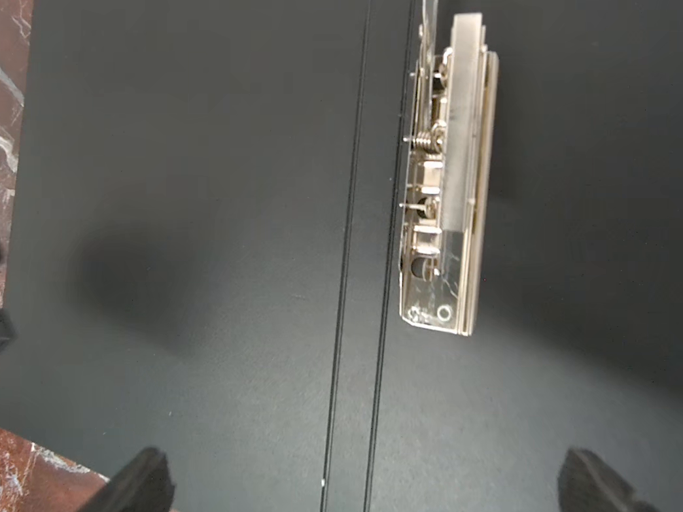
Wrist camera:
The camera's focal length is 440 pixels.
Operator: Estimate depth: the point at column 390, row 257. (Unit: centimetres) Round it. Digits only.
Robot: 18
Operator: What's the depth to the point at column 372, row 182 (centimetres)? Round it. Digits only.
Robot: 18
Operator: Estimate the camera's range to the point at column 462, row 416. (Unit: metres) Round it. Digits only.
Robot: 0.17
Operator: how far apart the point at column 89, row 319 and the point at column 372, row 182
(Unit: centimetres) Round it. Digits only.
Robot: 18
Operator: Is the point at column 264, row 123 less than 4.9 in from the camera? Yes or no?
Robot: no
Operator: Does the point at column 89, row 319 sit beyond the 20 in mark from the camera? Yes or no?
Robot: no
